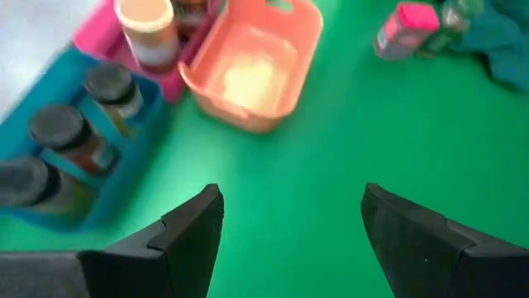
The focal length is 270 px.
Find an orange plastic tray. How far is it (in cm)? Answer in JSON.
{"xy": [245, 74], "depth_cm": 41.9}
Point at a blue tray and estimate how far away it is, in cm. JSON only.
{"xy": [58, 89], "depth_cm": 32.3}
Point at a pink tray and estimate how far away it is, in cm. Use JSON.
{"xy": [100, 40], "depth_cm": 36.1}
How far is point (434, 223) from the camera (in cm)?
7.0
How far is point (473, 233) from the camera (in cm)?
6.5
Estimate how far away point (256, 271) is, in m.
0.32
